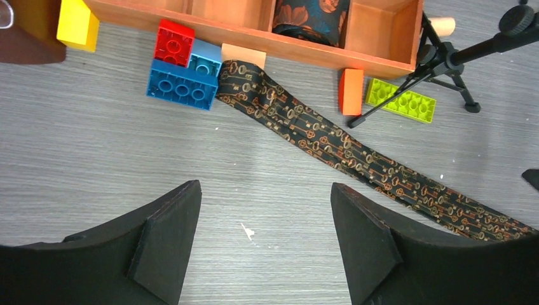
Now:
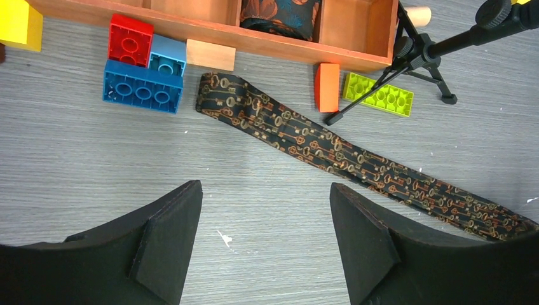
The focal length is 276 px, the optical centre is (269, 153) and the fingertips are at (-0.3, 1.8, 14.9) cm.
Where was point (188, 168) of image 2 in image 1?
[217, 162]
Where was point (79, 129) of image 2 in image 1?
[122, 121]
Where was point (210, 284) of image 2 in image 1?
[231, 275]
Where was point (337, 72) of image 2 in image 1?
[361, 78]
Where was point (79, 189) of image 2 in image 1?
[118, 176]
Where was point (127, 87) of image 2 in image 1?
[168, 84]
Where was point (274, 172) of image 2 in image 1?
[297, 171]
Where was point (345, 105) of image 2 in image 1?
[367, 110]
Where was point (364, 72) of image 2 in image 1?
[387, 78]
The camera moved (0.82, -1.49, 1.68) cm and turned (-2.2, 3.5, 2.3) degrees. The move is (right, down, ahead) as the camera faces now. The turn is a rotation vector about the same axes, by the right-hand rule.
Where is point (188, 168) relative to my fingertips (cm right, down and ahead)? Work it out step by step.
In image 1: (217, 162)
Lens distortion: small
With the camera's turn undone = (217, 162) rotated by (2.2, -3.5, -2.3) degrees = (200, 154)
Disparity in y = 154 − 168 = -14 px
Pixels from centre = 154 − 153 = 1 px
Depth = (focal length × move down − pixels from centre × move ahead) ÷ disparity = (276 × (-1.49) − 1 × 1.68) ÷ (-14) = (-411.24 − 1.68) ÷ (-14) = -412.92 ÷ (-14) = 29.5 cm
Right of the camera = (x − centre x) × depth ÷ focal length = (188 − 269) × 29.5 ÷ 276 = -8.7 cm
Down from the camera = (y − centre y) × depth ÷ focal length = (168 − 153) × 29.5 ÷ 276 = 1.6 cm
From the fingertips = (right, down, depth) − fingertips = (-8.7, 1.6, 29.5) − (-0.3, 1.8, 14.9) = (-8.4, -0.2, 14.6) cm
Would closing now pinch that exact spot? no
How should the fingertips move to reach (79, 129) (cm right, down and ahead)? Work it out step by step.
In image 1: (122, 121)
Lens distortion: small, but the shift is too small to rely on once the turn is undone
Depth ≈ 26.5 cm
Right of the camera ≈ -18.5 cm
Down from the camera ≈ -2.3 cm
From the fingertips = (right, down, depth) − fingertips = (-18.5, -2.3, 26.5) − (-0.3, 1.8, 14.9) = (-18.2, -4.1, 11.6) cm
Would closing now pinch that exact spot? no
